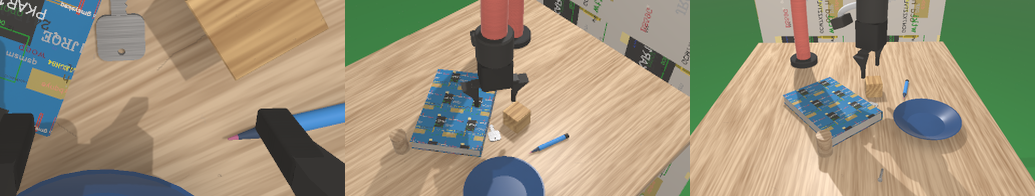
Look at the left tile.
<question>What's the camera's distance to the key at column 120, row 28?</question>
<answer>20.5 cm</answer>
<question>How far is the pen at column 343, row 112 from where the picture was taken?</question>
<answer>24.0 cm</answer>
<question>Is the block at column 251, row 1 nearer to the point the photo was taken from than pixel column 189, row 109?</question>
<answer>yes</answer>
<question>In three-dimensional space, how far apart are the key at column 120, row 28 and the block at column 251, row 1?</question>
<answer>7.1 cm</answer>
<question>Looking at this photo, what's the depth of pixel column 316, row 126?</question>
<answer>24.1 cm</answer>
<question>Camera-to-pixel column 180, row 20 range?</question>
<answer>21.0 cm</answer>
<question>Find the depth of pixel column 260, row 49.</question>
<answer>17.6 cm</answer>
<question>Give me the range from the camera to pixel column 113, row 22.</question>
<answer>20.2 cm</answer>
